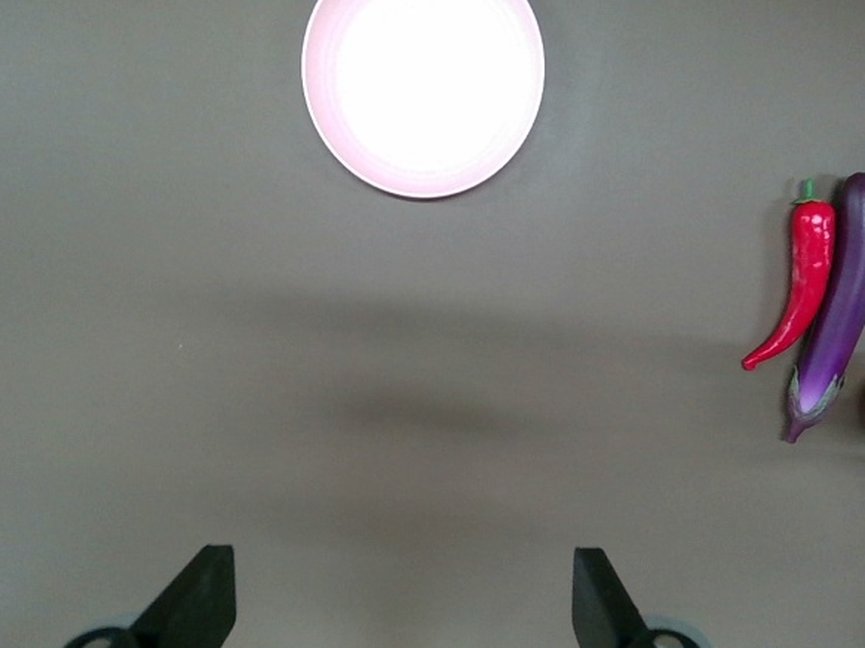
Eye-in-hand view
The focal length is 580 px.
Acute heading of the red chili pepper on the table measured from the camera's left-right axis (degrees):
78
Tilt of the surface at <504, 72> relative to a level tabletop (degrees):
12
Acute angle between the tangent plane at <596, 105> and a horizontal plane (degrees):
0
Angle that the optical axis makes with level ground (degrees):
78
